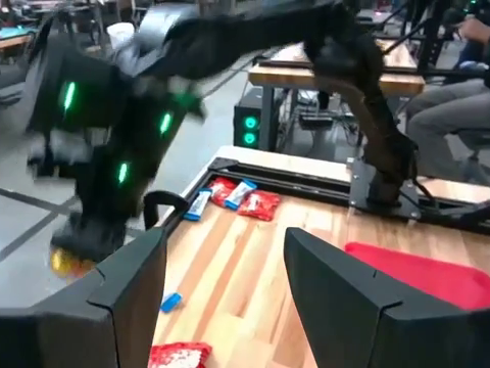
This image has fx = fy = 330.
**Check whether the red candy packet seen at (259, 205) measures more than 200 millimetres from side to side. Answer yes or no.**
no

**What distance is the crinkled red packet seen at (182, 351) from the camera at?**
~425 millimetres

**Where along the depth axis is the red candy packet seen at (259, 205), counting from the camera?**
~688 millimetres

